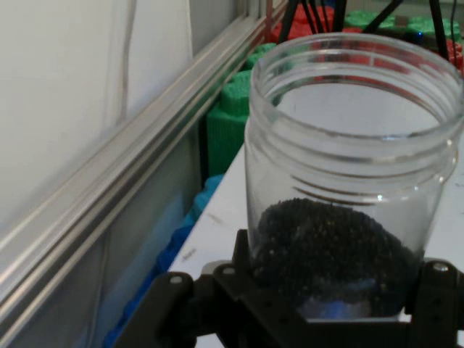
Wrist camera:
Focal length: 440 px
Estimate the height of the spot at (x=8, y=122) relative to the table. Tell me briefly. Measured up from the table, the spot at (x=8, y=122) is at 8.2 cm.
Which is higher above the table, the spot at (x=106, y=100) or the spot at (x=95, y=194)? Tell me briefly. The one that's higher is the spot at (x=106, y=100).
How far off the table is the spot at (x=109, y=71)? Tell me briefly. Relative to the table, the height of the spot at (x=109, y=71) is 6.4 cm.
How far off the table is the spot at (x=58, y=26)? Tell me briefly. Measured up from the table, the spot at (x=58, y=26) is at 15.0 cm.
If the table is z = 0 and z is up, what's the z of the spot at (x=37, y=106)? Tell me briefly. The spot at (x=37, y=106) is 7.9 cm above the table.
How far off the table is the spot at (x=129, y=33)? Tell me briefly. Relative to the table, the height of the spot at (x=129, y=33) is 10.2 cm.
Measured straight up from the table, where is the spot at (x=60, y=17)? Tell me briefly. Relative to the table, the height of the spot at (x=60, y=17) is 15.9 cm.
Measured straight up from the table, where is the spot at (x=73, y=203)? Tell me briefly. The spot at (x=73, y=203) is 0.0 cm above the table.
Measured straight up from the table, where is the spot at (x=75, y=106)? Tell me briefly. The spot at (x=75, y=106) is 5.1 cm above the table.
